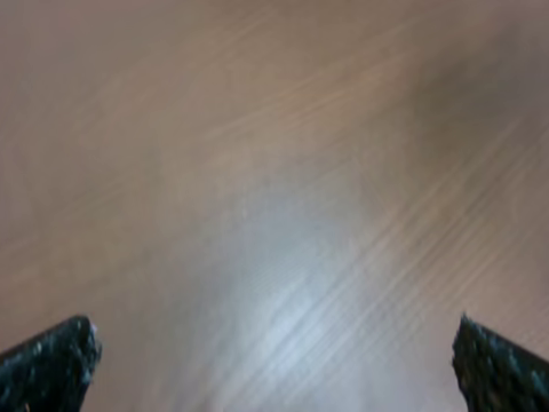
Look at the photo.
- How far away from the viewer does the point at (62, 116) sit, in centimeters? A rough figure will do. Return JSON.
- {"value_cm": 37}
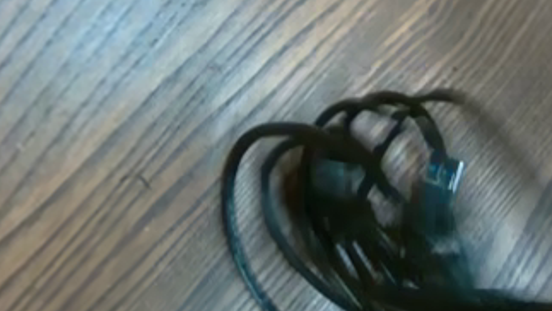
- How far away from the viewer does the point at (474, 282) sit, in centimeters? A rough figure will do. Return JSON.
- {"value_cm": 25}
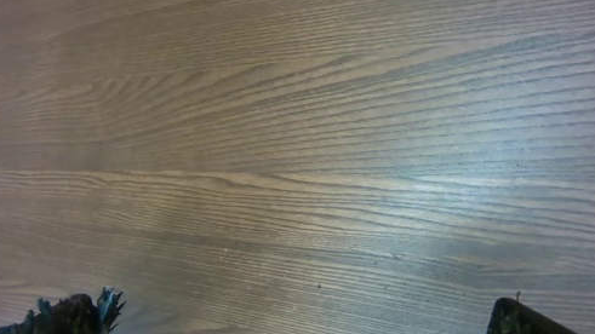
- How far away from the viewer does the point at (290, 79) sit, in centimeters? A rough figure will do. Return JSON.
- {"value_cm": 42}
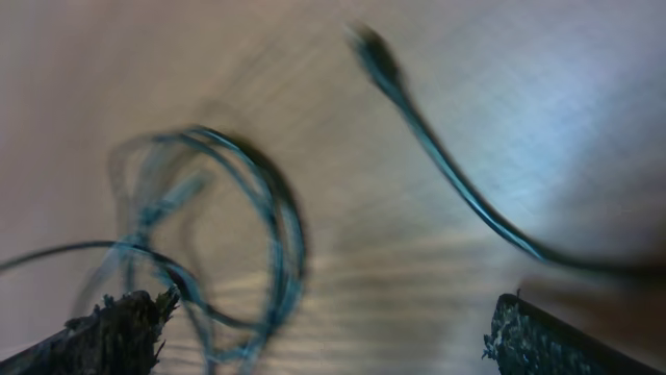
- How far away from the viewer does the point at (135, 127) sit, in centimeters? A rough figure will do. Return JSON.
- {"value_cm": 27}
